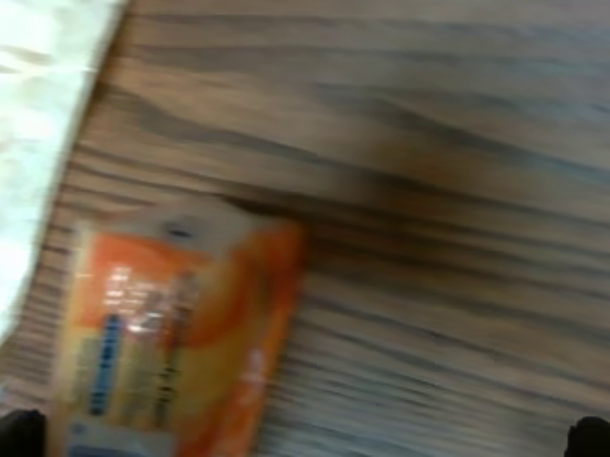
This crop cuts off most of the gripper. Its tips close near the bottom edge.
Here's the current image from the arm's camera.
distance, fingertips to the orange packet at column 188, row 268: 3.6 cm
